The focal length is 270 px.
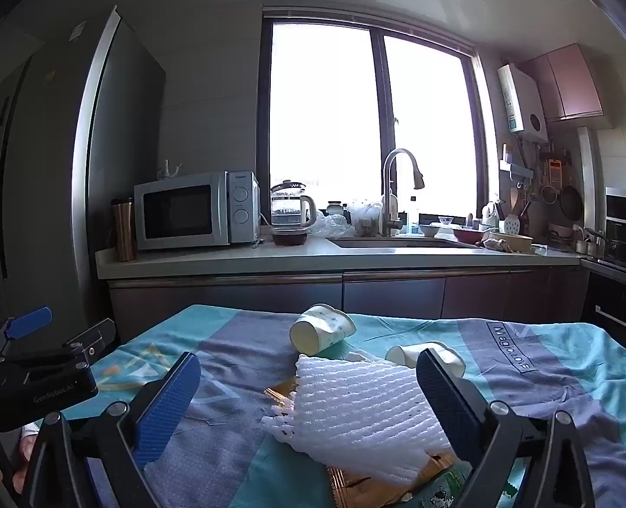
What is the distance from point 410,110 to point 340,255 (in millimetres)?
1220

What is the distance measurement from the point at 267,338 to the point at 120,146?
0.91 m

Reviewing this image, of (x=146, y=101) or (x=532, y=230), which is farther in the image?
(x=532, y=230)

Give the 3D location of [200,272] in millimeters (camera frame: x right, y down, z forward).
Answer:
(-306, 46, 677)

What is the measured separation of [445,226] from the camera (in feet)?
4.17

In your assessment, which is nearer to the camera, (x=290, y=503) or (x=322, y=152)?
(x=290, y=503)

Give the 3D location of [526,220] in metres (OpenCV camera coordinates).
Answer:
(1.381, -0.259, 1.306)

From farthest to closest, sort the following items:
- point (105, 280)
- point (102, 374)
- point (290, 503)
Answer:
point (105, 280), point (102, 374), point (290, 503)

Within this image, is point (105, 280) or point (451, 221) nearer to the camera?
point (105, 280)

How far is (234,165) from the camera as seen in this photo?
1.18 metres

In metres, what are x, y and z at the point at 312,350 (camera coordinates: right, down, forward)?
(-0.001, 0.134, 0.351)

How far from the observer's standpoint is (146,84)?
84.3 centimetres

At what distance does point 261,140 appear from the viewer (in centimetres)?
127.4

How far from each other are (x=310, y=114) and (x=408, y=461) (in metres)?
1.50

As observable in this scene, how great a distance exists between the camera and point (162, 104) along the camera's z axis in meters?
1.06

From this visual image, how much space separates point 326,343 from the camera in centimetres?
35.3

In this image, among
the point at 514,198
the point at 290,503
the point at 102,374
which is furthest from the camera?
the point at 514,198

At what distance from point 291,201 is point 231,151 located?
407 mm

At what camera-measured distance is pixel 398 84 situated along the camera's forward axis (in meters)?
1.33

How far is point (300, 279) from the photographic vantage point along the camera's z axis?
709 millimetres

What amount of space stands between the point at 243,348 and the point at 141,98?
115.7 cm

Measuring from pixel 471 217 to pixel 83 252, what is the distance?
1.89 meters

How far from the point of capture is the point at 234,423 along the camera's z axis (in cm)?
21.7
